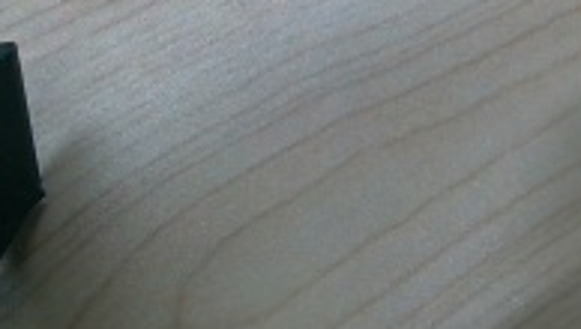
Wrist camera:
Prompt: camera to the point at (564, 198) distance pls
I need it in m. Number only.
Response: 0.096

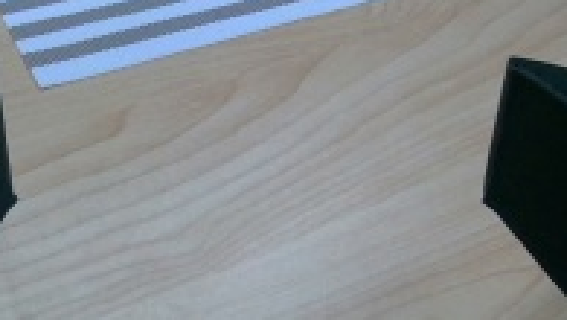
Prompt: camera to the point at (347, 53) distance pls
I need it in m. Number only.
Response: 0.303

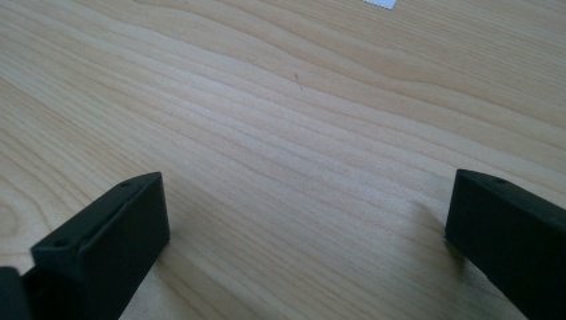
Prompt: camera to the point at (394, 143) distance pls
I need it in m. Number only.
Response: 0.120

